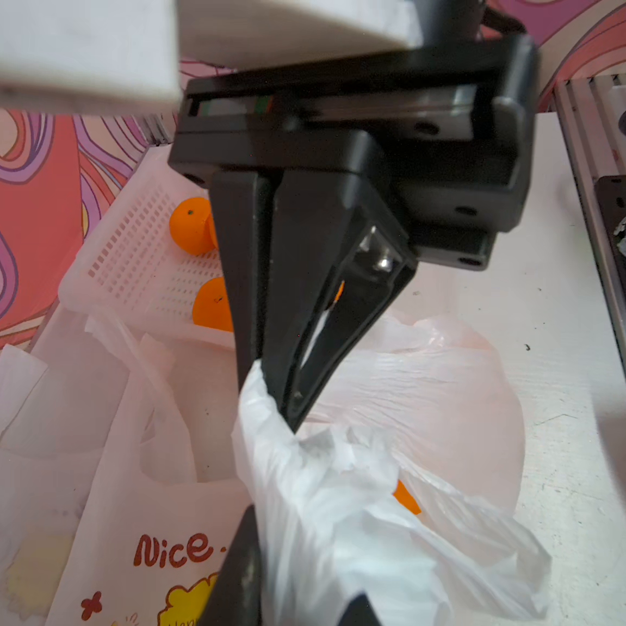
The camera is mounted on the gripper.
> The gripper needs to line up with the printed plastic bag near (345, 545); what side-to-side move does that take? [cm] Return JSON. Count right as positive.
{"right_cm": 1.2}
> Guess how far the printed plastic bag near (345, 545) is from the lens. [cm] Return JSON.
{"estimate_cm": 7.5}
